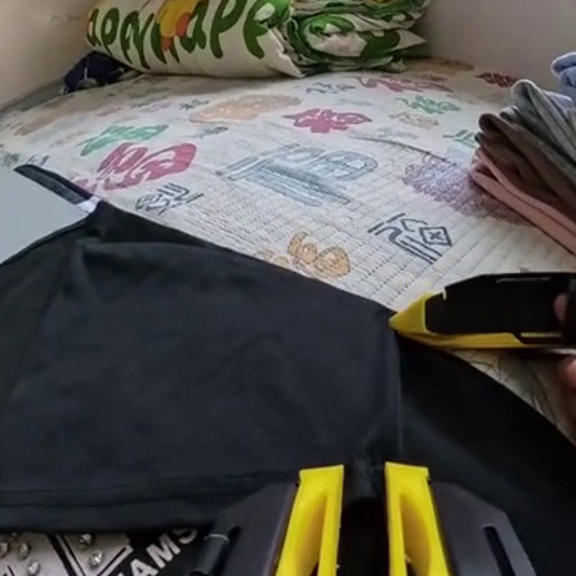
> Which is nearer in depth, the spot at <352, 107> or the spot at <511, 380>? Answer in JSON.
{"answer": "spot at <511, 380>"}
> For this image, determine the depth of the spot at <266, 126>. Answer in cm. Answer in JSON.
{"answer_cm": 90.9}
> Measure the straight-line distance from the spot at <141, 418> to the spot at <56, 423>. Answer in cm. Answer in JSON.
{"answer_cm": 7.7}
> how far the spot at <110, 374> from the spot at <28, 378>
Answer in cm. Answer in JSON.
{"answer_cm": 8.9}
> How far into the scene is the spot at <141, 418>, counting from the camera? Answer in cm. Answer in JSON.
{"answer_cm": 28.9}
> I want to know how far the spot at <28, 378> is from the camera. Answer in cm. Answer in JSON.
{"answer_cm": 34.1}
